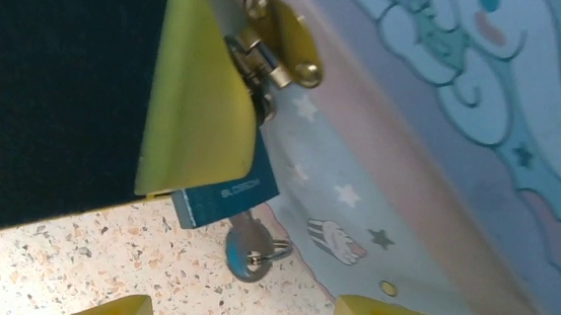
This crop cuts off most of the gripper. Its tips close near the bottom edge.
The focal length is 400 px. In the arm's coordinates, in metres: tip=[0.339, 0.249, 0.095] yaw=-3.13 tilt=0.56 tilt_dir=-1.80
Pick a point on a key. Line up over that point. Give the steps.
Key: pixel (247, 254)
Where the gripper would land: (214, 260)
Offset right in the picture ≈ 0.000 m
Offset up in the picture ≈ 0.015 m
Picture right, in the arm's axes = (cos(yaw), sin(yaw)) = (cos(-3.13), sin(-3.13)) = (-1.000, -0.012)
Picture up, in the arm's axes = (-sin(yaw), cos(yaw)) = (0.012, -1.000)
Move = offset right × picture right + offset up × picture up = 0.000 × (-1.000, -0.012) + 0.015 × (0.012, -1.000) = (0.000, -0.015) m
New position = tip + move = (0.339, 0.249) + (0.000, -0.015) = (0.339, 0.234) m
Distance to move = √(0.000² + (-0.015)²) = 0.015 m
Lined up before the move (within 0.02 m)? 0.015 < 0.02, so yes
